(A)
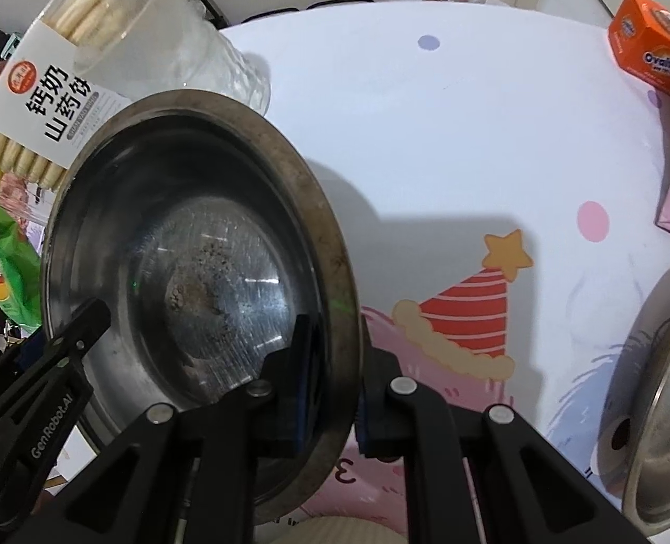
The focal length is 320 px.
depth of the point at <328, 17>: 0.192 meters
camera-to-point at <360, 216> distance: 0.177 meters
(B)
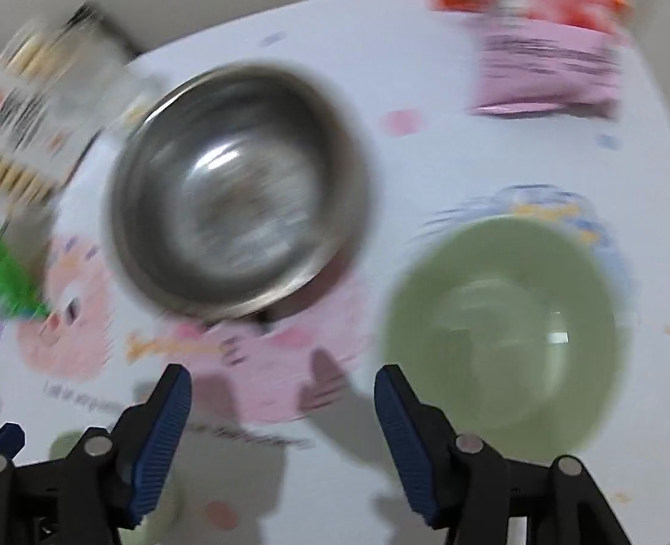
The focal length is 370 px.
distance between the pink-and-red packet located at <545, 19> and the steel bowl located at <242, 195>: 0.262 meters
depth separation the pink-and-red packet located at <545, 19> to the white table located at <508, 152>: 0.065 meters
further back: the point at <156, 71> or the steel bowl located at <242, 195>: the point at <156, 71>
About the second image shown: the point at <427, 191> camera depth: 0.249 meters
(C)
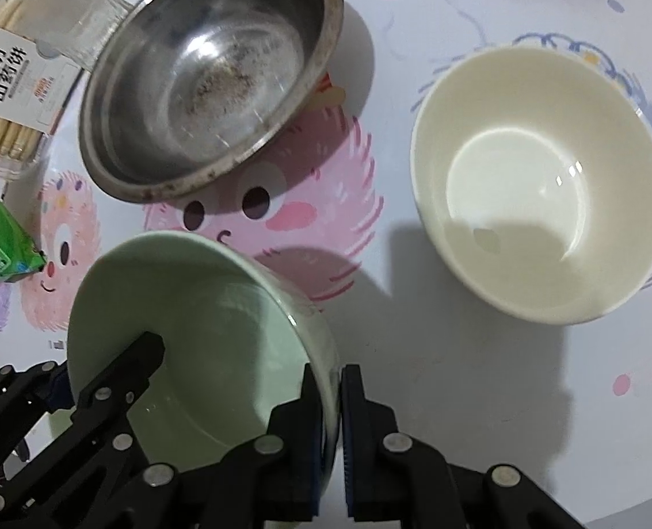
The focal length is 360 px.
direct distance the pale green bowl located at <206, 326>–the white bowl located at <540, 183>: 0.181 meters
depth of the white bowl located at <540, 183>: 0.157 meters
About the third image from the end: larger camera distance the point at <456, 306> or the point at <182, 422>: the point at <456, 306>
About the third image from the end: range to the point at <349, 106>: 0.183 meters
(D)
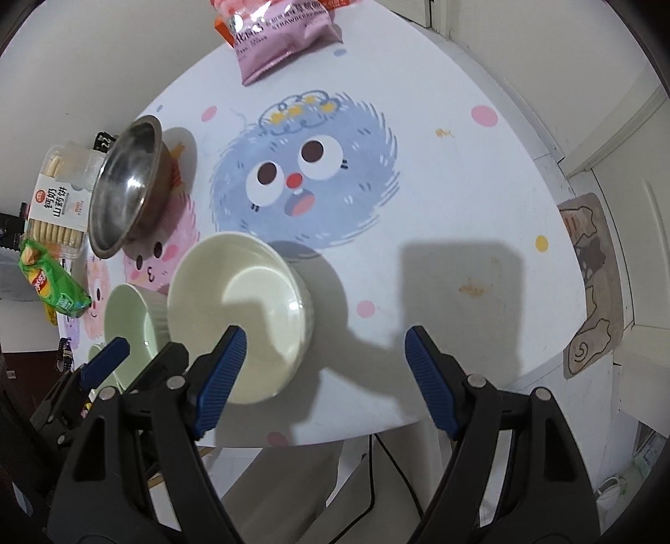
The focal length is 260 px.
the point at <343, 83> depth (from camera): 0.206 meters
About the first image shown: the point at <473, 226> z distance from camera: 0.161 meters
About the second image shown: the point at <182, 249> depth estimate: 0.264 meters
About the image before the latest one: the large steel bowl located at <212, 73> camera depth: 0.215 meters
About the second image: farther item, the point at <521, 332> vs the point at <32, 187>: the point at <32, 187>
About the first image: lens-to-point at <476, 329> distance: 0.158 meters
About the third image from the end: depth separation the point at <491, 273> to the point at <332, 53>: 0.064 meters
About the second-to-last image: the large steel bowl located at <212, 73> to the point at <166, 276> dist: 0.160 meters
